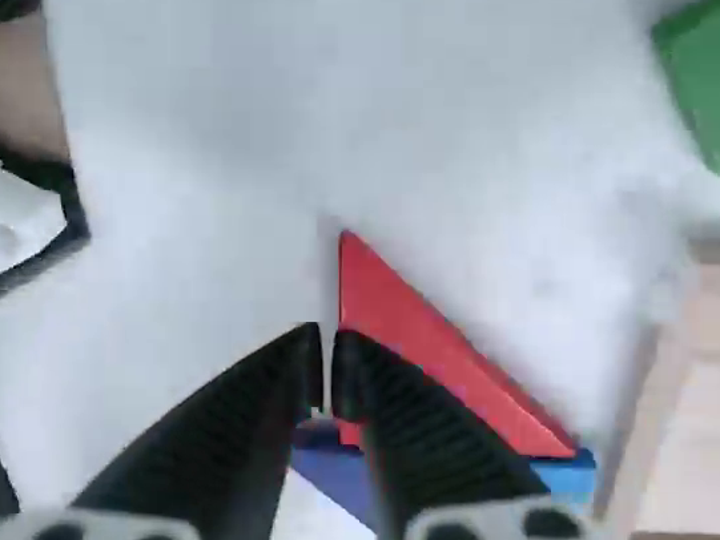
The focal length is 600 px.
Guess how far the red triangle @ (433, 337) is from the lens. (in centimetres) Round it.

Estimated at 15 centimetres.

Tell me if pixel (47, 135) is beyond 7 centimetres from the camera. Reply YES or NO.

YES.

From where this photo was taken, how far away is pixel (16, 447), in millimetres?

It's 204 millimetres away.

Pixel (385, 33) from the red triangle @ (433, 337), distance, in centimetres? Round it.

7 centimetres

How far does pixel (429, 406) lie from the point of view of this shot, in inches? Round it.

Approximately 4 inches.

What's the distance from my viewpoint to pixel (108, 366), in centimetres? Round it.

It's 18 centimetres away.

